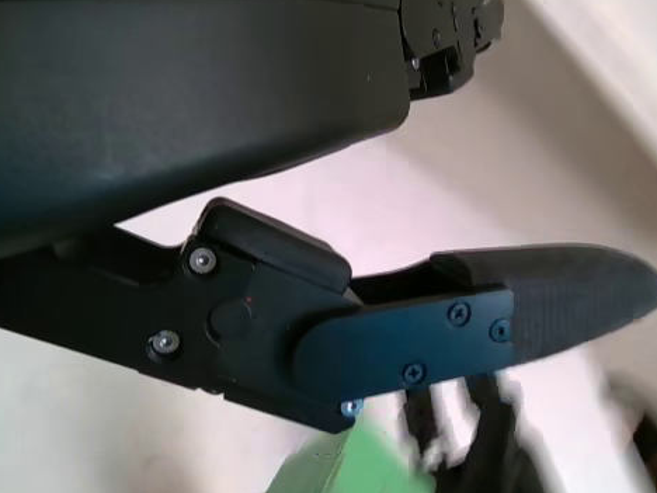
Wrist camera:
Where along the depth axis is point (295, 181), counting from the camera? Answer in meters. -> 0.475 meters
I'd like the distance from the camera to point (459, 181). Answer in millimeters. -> 656 millimeters
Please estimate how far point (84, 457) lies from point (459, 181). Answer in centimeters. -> 50.1 centimeters
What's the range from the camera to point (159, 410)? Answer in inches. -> 12.6 inches
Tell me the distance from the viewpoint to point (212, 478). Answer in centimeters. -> 32.1 centimeters
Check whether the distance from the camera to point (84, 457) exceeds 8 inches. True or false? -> true
